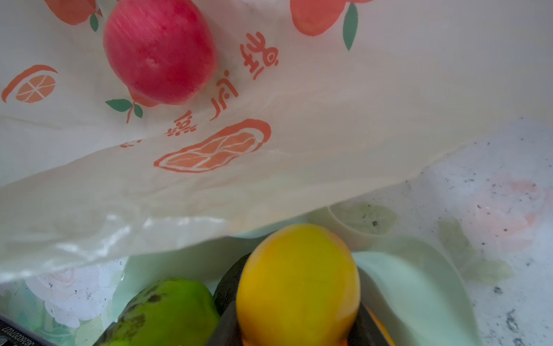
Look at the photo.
Please report the distance between the lens and the point at (347,250).
(A) 0.04 m
(B) 0.08 m
Answer: B
Say the depth of the point at (552,259).
(A) 0.33 m
(B) 0.13 m
(C) 0.21 m
(D) 0.53 m
Answer: B
How far away from the viewer does the point at (278,317) sit?
(A) 0.07 m
(B) 0.18 m
(C) 0.11 m
Answer: A
Pick the farther one: the point at (512,299) or the point at (93,277).
(A) the point at (512,299)
(B) the point at (93,277)
Answer: B
Compute the depth of the point at (166,333) in camera coordinates.
(A) 0.06 m
(B) 0.11 m
Answer: B
Guess how far the point at (271,87) is from the lens.
(A) 0.17 m
(B) 0.48 m
(C) 0.28 m
(D) 0.80 m
Answer: A
How far is the point at (166,333) to the point at (512,299)?
(A) 0.39 m
(B) 1.46 m
(C) 0.20 m
(D) 0.76 m
Answer: C
